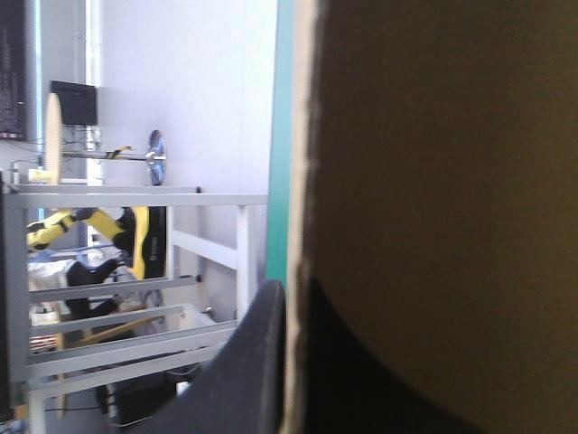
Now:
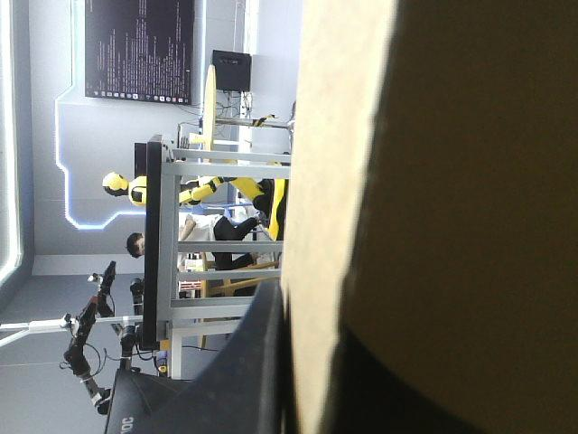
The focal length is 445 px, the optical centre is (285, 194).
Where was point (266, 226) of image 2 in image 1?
[130, 266]
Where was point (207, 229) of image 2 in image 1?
[58, 276]
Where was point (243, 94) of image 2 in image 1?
[90, 128]
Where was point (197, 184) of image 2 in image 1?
[42, 226]
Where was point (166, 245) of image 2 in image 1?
[16, 290]
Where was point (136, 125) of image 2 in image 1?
out of view
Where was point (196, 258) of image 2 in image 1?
[47, 311]
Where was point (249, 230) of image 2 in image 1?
[109, 273]
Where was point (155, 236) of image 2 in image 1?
[1, 282]
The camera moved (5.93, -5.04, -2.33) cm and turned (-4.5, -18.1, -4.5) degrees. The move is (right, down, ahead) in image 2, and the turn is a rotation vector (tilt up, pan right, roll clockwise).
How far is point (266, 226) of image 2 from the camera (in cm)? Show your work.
In image 1: (130, 266)
Lens distortion: small
With the camera's turn undone = (130, 266) rotated by (4.5, 18.1, 4.5) degrees = (274, 221)
Disparity in x = 274 − 266 = 8 px, too small to triangulate
Estimated depth ≈ 349.8 cm
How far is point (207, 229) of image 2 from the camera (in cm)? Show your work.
In image 1: (58, 276)
Lens distortion: small
With the camera's turn undone = (58, 276) rotated by (4.5, 18.1, 4.5) degrees = (213, 223)
Disparity in x = 213 − 207 = 6 px, too small to triangulate
Estimated depth ≈ 346.2 cm
